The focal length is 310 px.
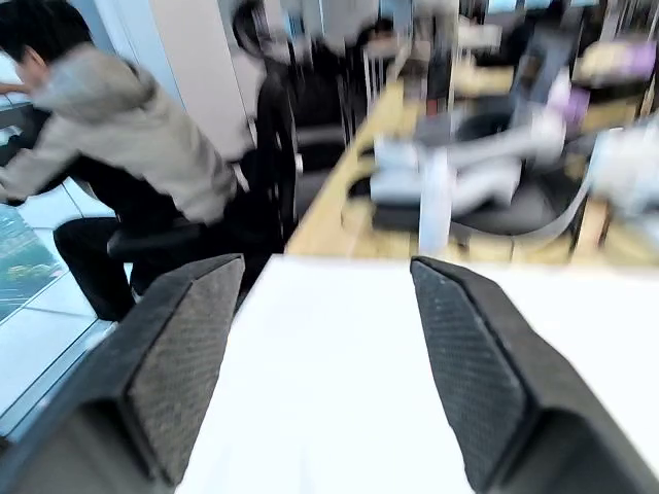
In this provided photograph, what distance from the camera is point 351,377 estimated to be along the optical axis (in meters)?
0.307

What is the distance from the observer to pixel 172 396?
0.198 ft

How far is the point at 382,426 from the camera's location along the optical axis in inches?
10.39

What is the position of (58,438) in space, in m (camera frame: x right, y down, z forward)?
(-0.037, 0.025, 0.043)

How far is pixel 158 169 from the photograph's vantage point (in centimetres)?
82.5

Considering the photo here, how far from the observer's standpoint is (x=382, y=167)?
1.754 ft

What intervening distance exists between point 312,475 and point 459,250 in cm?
33.1

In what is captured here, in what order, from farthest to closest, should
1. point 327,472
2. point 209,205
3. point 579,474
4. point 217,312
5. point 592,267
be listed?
point 209,205
point 592,267
point 327,472
point 217,312
point 579,474

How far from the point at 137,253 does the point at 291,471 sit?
0.844 m

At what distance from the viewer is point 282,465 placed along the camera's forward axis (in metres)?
0.251

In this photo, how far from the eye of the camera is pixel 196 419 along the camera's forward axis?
0.227ft

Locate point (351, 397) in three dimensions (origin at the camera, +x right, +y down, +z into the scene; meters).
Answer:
(0.022, 0.132, 0.289)

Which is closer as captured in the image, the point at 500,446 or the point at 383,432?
the point at 500,446

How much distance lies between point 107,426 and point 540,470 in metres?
0.070

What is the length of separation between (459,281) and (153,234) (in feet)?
3.191

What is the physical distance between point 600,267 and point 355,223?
1.107 feet

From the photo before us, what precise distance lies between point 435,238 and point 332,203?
281 mm

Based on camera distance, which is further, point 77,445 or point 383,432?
point 383,432

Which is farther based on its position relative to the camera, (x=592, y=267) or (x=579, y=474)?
(x=592, y=267)

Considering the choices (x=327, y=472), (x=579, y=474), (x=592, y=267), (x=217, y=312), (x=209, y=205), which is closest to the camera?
(x=579, y=474)

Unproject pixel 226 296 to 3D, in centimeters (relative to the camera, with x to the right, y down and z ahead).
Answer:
(-2.9, 1.1, 8.7)

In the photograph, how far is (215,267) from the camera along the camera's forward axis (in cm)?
8.2

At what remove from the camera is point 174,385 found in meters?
0.061
